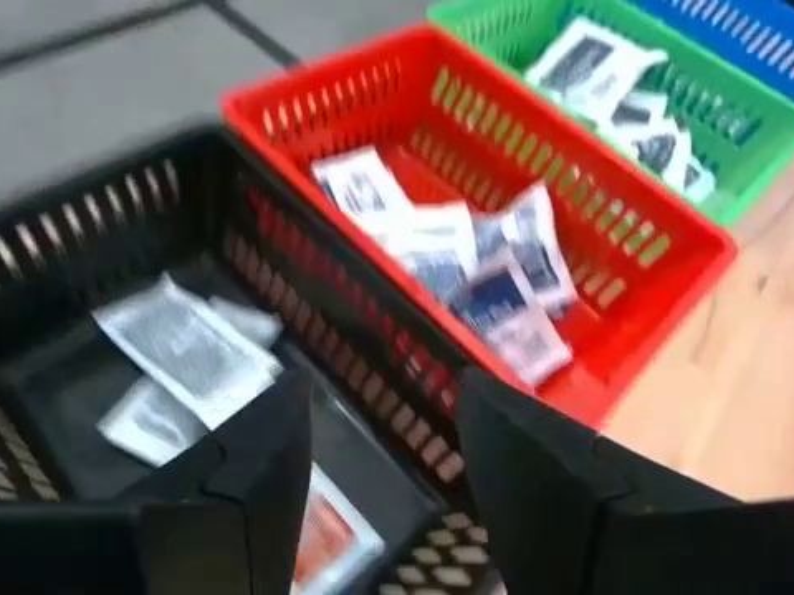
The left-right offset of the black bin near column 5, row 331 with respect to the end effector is 11.4 cm left.
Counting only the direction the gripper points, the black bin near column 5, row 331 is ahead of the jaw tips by 5.5 cm.
